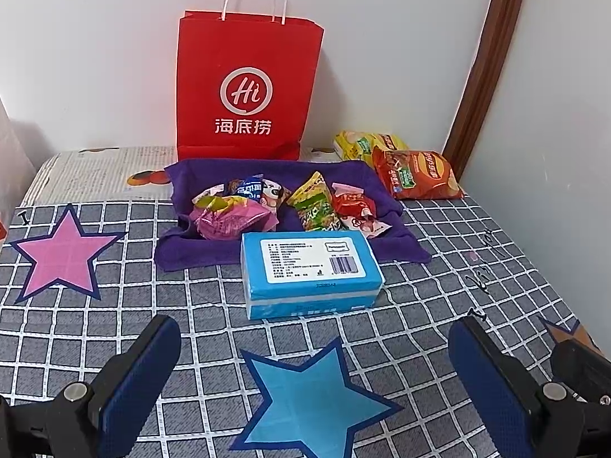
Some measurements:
> To slide the purple cloth at 181,247 to the horizontal centre of the photo, which way should it move, right or left?
right
> Suppose a toy car drives from the purple cloth at 181,247 straight to the photo's right side. Does it have to cross the middle of the photo?
yes
